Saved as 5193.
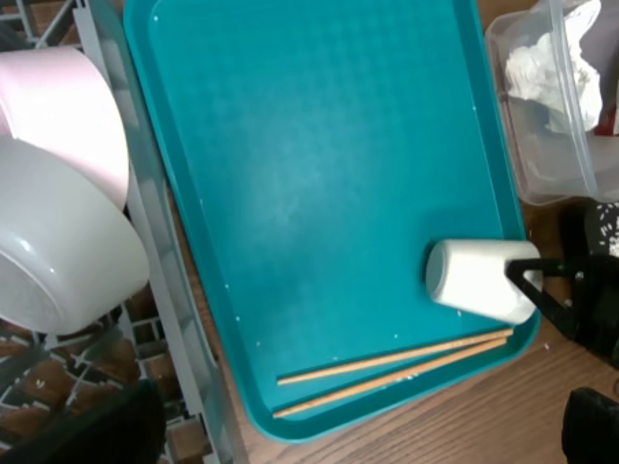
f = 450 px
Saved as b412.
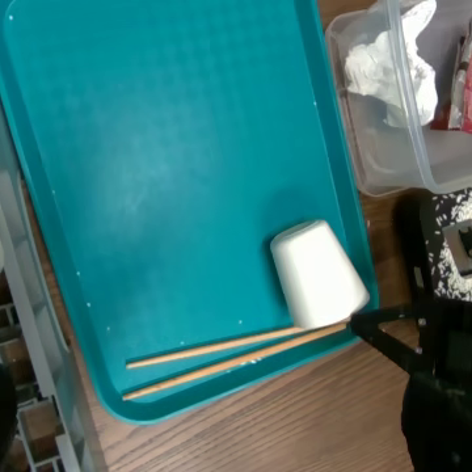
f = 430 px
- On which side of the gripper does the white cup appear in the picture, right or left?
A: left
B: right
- B
